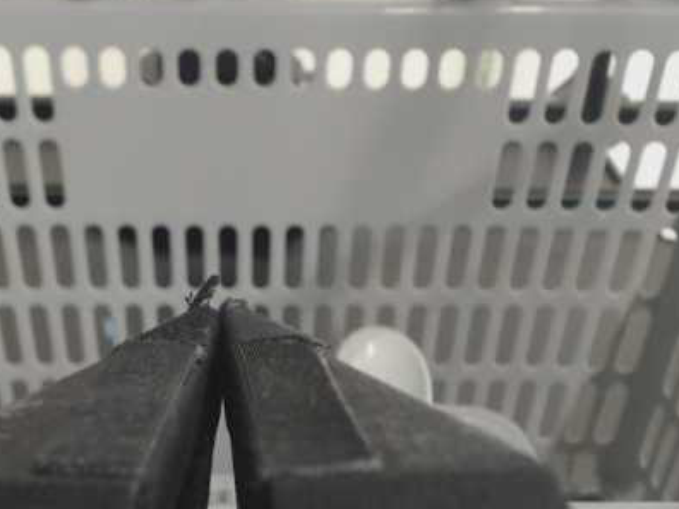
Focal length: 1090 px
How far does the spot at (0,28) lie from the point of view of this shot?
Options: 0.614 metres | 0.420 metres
0.420 metres
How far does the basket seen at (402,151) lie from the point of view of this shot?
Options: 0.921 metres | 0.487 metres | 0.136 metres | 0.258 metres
0.487 metres
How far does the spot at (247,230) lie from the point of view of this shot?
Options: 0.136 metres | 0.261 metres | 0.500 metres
0.500 metres
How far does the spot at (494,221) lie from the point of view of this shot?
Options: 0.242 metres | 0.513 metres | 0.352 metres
0.513 metres
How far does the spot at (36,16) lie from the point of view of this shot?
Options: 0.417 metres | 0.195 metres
0.417 metres
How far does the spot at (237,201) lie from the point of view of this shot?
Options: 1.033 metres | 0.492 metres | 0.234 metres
0.492 metres
